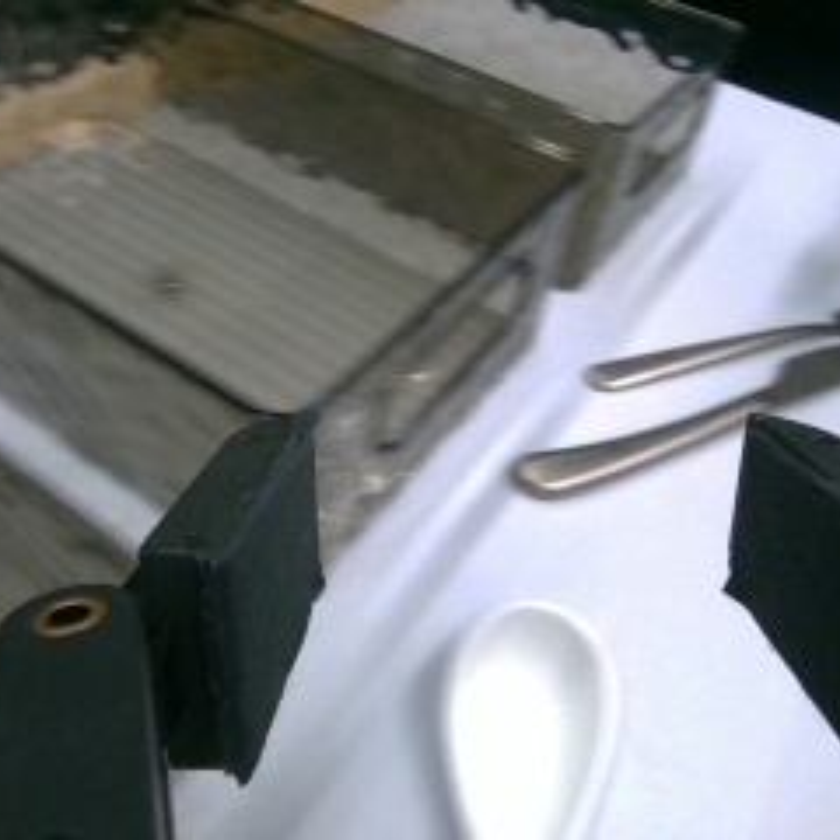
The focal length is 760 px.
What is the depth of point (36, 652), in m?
0.06
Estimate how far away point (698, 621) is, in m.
0.23
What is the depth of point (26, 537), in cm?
21.8
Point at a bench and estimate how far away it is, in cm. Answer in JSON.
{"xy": [775, 229], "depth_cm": 38.9}
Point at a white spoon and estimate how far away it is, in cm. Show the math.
Position in the image: (526, 719)
Endpoints: (442, 721), (617, 721)
Apparent size = 617 - 442 = 175 px
Actual size ≈ 4.9 cm
Distance from the camera = focal length · actual size / apparent size = 760 · 4.9 / 175 = 21.3 cm
